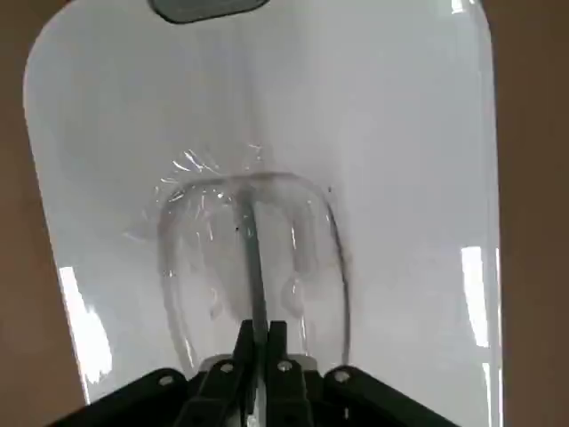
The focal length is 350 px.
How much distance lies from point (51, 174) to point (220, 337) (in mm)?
132

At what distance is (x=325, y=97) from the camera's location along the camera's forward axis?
180 mm

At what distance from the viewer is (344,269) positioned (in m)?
0.191

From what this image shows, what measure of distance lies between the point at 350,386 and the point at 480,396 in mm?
153

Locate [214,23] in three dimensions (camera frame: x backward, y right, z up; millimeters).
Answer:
(-177, -37, 99)

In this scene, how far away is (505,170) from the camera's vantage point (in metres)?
0.185

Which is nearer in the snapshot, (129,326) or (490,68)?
(490,68)

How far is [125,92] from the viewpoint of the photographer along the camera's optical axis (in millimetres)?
183

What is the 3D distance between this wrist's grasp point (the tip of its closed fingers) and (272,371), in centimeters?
4.9

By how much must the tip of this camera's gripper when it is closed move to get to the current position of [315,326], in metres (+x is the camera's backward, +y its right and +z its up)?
(-0.040, 0.025, -0.008)

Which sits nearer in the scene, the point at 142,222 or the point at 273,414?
the point at 273,414

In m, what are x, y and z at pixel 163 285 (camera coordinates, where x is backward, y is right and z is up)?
(-0.196, -0.070, -0.040)

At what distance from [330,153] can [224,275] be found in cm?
8.9

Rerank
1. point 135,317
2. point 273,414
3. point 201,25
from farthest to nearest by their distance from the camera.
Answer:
point 135,317 → point 201,25 → point 273,414

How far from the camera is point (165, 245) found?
0.193 m

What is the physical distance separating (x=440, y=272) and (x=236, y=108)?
14.3cm

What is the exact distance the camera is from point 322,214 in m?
0.187

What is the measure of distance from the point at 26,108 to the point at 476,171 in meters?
0.245

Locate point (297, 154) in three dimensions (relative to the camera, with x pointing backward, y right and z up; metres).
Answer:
(-0.184, 0.006, 0.032)

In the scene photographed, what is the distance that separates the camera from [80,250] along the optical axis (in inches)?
7.67

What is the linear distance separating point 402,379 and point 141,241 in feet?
0.556

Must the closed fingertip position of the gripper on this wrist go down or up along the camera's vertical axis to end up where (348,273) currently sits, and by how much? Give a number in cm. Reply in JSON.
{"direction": "up", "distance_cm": 2.2}

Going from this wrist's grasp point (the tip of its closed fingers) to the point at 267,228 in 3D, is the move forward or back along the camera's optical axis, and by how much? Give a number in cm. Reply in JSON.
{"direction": "forward", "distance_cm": 3.3}

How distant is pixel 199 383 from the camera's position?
0.336ft

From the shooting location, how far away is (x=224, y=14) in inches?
6.92

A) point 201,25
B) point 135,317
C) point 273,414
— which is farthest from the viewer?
point 135,317
